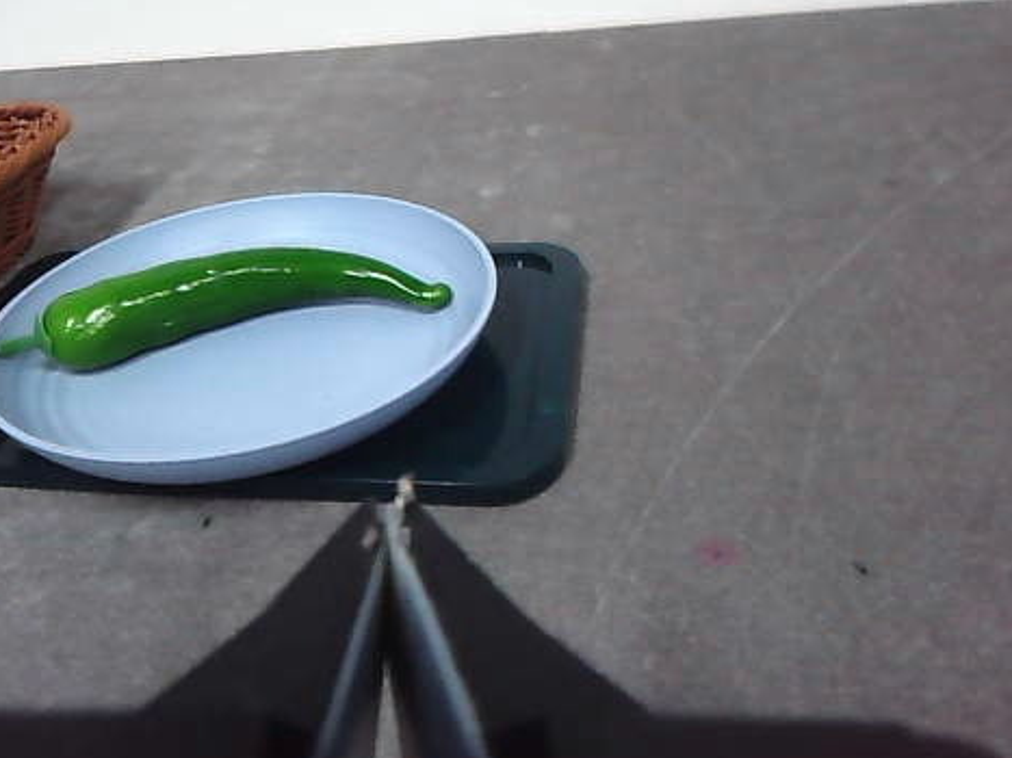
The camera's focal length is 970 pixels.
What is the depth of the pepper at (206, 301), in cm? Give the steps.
Actual size ≈ 14.5 cm
Edge pixels: (33, 332), (398, 268)
Apparent size = √((398 - 33)² + (332 - 268)²) = 371 px
Distance from the camera = focal length × actual size / apparent size = 970 × 14.5 / 371 = 37.9 cm
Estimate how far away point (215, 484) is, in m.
0.332
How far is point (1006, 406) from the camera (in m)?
0.310
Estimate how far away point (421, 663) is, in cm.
9.9
